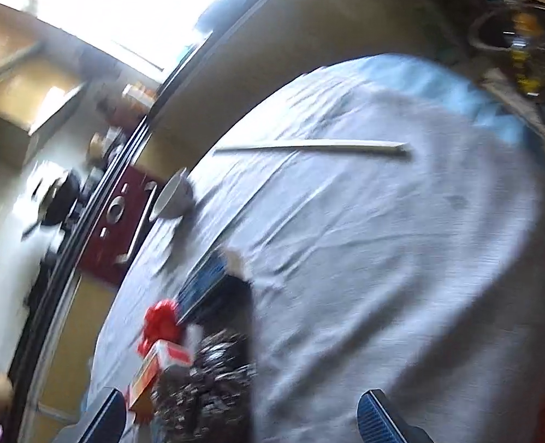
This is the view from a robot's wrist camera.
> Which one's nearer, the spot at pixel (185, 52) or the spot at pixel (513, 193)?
spot at pixel (513, 193)
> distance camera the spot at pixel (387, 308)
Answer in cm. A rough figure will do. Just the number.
21
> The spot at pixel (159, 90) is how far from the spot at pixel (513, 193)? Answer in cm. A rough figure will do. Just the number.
218
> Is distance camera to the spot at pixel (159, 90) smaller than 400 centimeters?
yes
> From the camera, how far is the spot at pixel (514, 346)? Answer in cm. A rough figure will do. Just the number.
13
